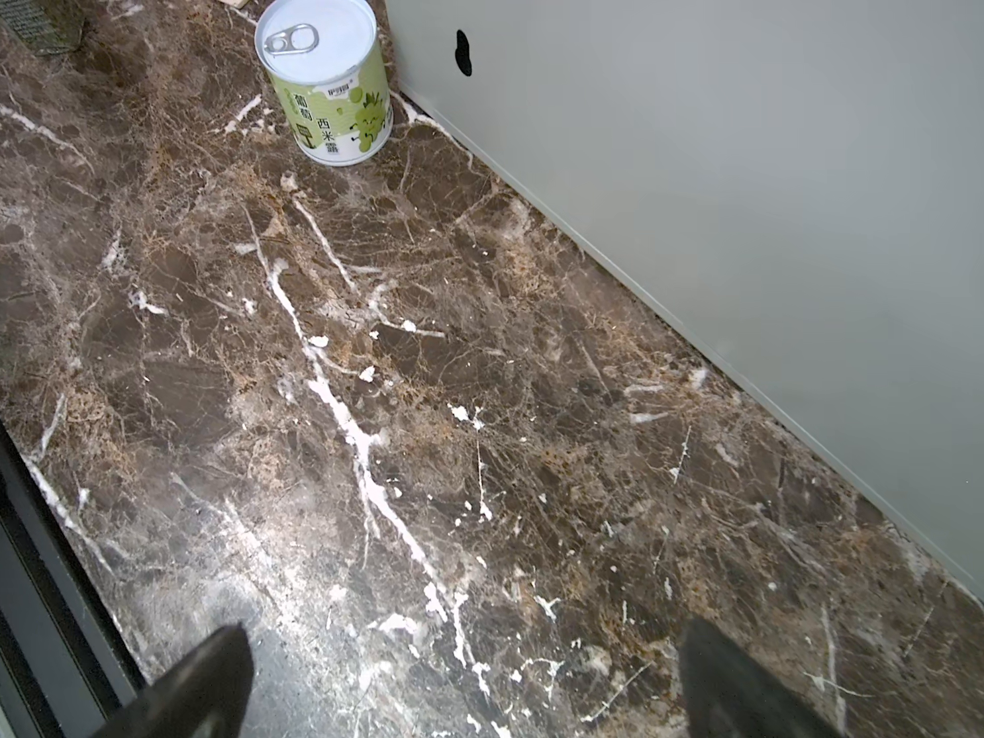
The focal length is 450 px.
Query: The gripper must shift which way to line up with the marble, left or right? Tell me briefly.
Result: Left, that's it.
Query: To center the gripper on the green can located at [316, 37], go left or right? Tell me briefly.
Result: Hmm, left.
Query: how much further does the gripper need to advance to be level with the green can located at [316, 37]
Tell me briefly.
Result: Roughly 28 cm.
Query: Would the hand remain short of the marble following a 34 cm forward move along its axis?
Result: No
